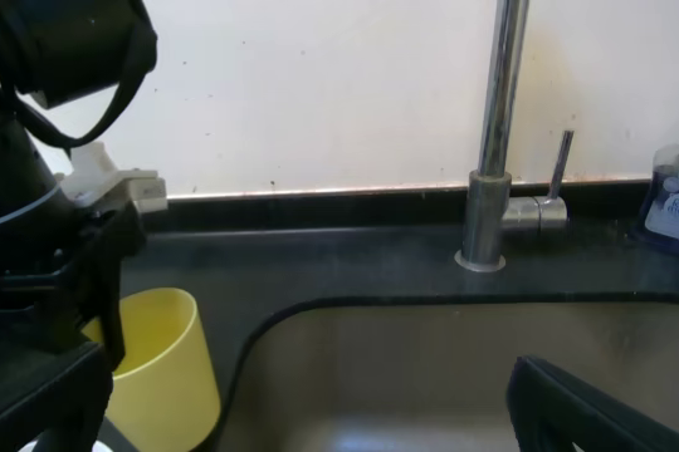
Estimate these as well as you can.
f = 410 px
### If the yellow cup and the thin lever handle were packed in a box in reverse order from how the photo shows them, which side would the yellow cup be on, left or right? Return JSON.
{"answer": "right"}

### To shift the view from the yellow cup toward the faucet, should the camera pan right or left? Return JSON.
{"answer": "right"}

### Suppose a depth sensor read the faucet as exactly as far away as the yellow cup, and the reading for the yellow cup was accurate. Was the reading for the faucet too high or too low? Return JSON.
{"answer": "too low"}

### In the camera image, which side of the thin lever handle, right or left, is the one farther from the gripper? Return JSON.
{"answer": "right"}

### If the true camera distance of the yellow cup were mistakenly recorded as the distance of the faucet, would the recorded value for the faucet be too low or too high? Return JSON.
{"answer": "too low"}

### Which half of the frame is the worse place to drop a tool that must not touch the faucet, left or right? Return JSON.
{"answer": "right"}

